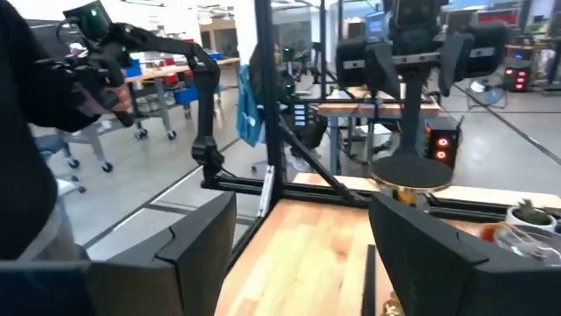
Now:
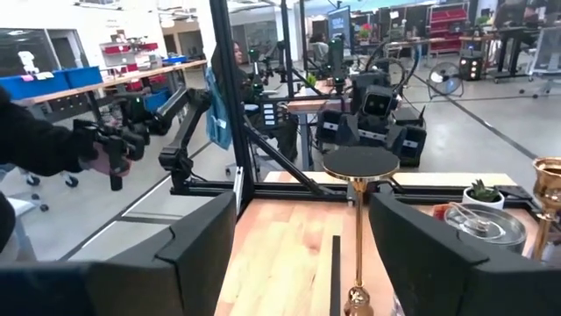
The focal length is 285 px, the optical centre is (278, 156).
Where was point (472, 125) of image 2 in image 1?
[515, 140]
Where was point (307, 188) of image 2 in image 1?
[337, 192]
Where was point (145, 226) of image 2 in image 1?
[172, 215]
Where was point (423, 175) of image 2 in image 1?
[462, 190]
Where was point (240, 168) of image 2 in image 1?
[271, 167]
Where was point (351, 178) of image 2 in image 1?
[401, 187]
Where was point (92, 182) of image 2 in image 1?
[126, 168]
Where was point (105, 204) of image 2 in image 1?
[136, 191]
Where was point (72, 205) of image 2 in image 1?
[106, 190]
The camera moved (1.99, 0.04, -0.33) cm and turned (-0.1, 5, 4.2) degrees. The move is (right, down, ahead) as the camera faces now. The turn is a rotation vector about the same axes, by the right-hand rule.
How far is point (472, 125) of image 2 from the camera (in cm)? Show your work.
Same point in image 1: (515, 140)
Lens distortion: small
With the camera's turn undone = (515, 140) rotated by (0.1, -5, -4.2) degrees = (474, 125)
Disparity in x = 474 - 472 = 2 px, too small to triangulate
Estimated depth: about 351.5 cm
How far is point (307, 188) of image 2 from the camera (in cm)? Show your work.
Same point in image 1: (337, 192)
Lens distortion: small
With the camera's turn undone = (337, 192) rotated by (0.1, -5, -4.2) degrees = (314, 188)
Disparity in x = 314 - 307 = 7 px, too small to triangulate
Estimated depth: about 82.6 cm
